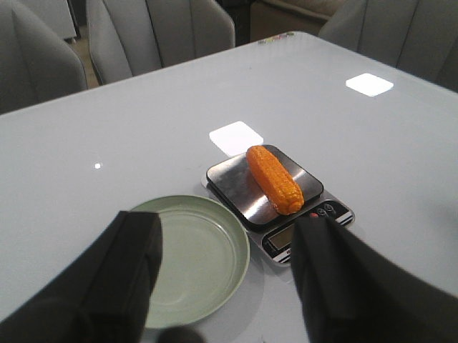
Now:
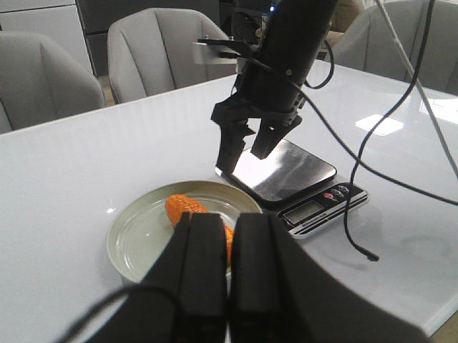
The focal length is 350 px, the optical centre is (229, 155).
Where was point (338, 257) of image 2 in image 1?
hidden
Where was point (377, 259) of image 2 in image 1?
hidden
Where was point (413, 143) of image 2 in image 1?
[402, 148]
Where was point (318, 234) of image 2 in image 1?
hidden
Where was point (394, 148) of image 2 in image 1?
[382, 154]
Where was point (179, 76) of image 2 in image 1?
[164, 46]
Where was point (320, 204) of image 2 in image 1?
hidden
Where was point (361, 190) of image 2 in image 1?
[347, 210]
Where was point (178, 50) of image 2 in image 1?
[163, 17]
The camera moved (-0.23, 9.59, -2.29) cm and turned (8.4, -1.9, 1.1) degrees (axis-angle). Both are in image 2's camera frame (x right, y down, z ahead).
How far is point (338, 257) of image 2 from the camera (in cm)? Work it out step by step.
Same point in image 1: hidden, so can't triangulate
Depth by eye ≈ 42.5 cm
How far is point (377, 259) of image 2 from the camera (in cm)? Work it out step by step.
Same point in image 1: hidden, so can't triangulate
Depth by eye ≈ 41.9 cm
